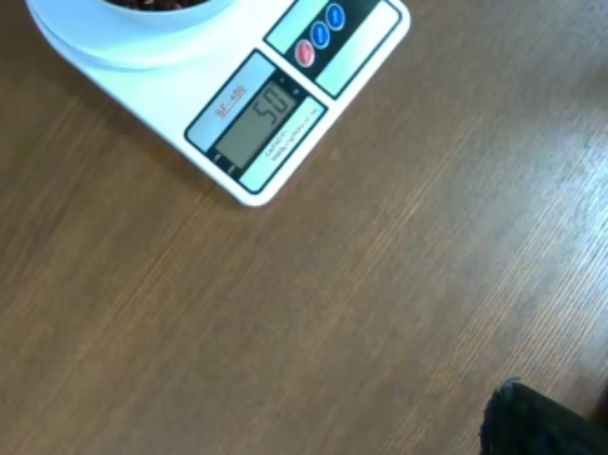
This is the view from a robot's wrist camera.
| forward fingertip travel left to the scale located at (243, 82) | 0.267 metres |
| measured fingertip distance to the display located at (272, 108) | 0.264 metres |
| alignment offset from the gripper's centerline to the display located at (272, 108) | 0.032 metres right, then 0.030 metres down |
